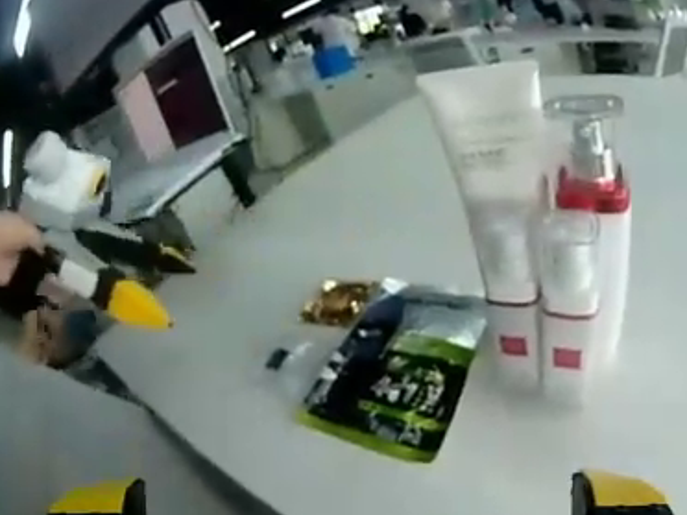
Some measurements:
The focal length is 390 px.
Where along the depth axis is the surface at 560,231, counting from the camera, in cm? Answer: 15.1 centimeters
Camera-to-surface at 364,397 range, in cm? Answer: 26.4 centimeters
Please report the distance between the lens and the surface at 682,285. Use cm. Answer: 22.6 centimeters
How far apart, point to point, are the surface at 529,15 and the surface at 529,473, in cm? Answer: 385.2 centimeters
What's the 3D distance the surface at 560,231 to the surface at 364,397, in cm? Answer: 17.7 centimeters
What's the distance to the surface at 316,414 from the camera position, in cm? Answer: 27.0 centimeters
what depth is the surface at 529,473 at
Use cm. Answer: 17.4 centimeters
